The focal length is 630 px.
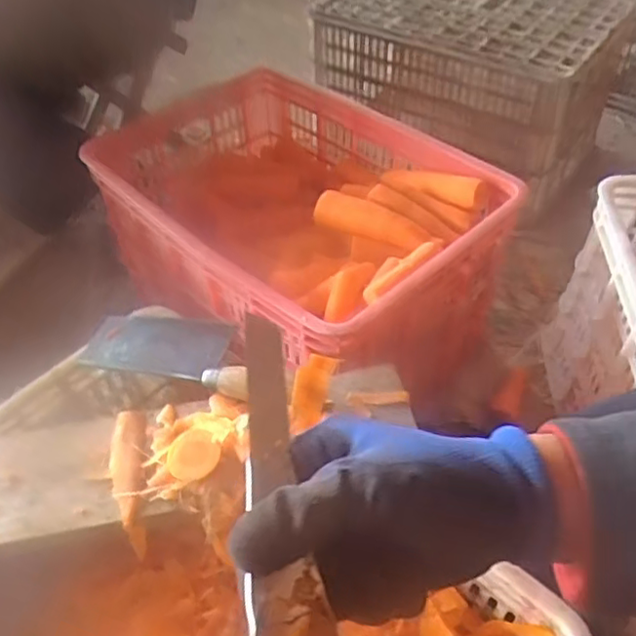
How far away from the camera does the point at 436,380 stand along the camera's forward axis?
879 millimetres

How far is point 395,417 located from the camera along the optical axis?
0.550m

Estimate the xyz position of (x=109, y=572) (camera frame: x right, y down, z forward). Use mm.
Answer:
(-209, 255, 634)

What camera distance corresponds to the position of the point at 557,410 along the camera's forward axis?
35.16 inches

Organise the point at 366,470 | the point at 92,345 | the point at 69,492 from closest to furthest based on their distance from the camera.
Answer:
the point at 366,470 → the point at 69,492 → the point at 92,345

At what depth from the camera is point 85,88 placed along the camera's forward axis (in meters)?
1.148

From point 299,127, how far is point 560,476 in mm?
827

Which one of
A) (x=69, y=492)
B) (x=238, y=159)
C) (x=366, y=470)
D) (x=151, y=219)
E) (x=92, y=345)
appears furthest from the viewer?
(x=238, y=159)

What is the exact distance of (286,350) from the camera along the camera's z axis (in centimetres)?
71.8

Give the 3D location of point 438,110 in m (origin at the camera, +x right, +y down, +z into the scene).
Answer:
(0.217, -0.374, 1.139)

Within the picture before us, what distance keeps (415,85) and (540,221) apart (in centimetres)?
32.5

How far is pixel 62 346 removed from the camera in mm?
986

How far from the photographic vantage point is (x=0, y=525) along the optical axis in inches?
19.32

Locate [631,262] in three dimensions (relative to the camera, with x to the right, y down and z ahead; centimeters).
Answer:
(33.2, -5.8, 66.7)

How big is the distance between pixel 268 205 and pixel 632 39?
791 millimetres

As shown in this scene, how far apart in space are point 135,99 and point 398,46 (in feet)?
1.637

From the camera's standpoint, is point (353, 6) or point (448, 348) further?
point (353, 6)

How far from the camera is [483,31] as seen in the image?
0.929 meters

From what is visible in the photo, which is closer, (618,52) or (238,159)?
(238,159)

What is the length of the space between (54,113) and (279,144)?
0.477 m

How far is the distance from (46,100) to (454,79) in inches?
29.41

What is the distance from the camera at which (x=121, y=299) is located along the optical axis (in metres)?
1.008

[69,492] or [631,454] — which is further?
[69,492]
